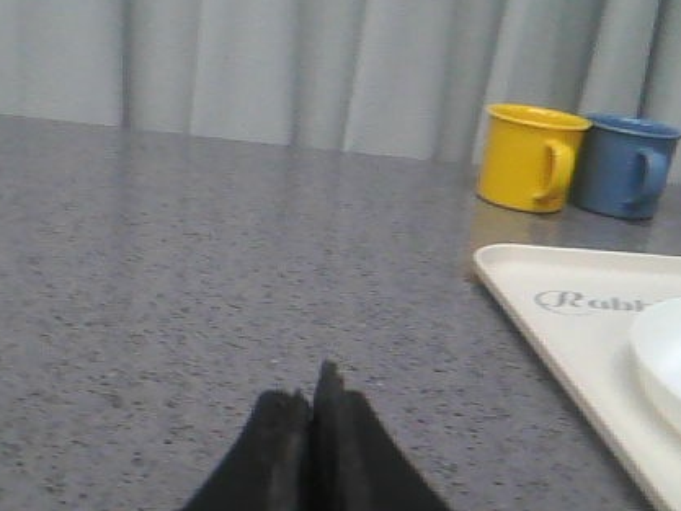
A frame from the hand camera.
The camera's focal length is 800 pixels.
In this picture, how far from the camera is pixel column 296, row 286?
40.8 cm.
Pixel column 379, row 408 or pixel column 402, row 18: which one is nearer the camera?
Pixel column 379, row 408.
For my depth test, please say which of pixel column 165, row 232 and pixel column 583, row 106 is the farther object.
Pixel column 583, row 106.
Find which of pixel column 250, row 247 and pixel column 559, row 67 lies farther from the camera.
Pixel column 559, row 67.
